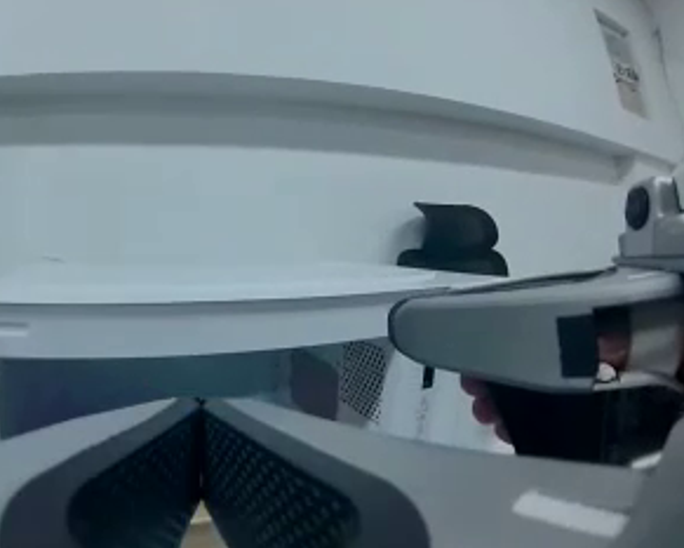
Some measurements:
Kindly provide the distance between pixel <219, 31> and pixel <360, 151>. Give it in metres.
about 0.575 metres

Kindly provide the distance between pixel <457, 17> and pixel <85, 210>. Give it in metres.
about 1.428 metres

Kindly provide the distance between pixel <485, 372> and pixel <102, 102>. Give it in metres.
about 1.096 metres

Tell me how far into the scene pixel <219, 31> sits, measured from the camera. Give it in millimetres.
about 796 millimetres

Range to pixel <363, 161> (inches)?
about 45.5 inches

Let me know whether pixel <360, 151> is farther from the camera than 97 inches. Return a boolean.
false

